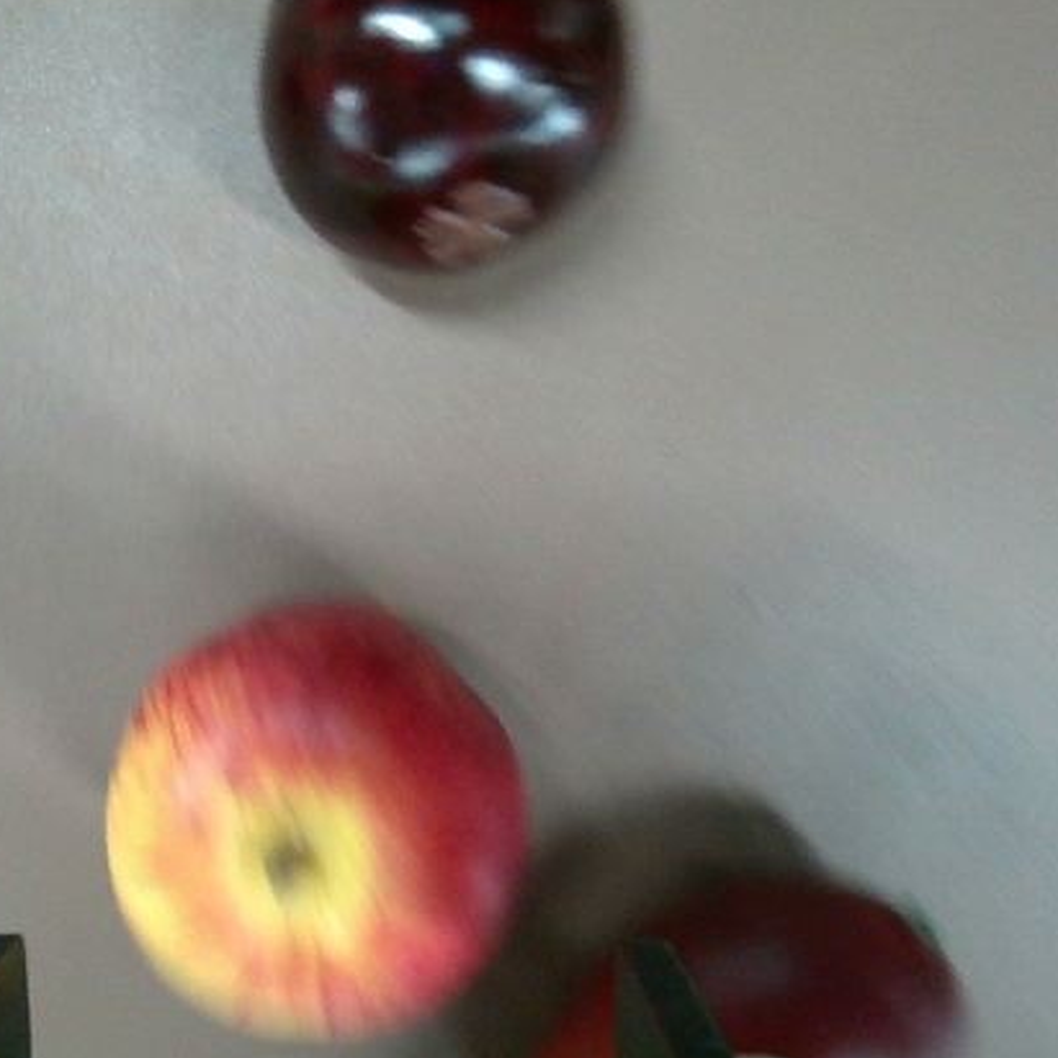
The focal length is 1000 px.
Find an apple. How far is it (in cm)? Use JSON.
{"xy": [315, 817], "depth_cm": 15.6}
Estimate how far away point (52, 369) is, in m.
0.21
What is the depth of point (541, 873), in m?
0.23
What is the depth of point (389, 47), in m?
0.15
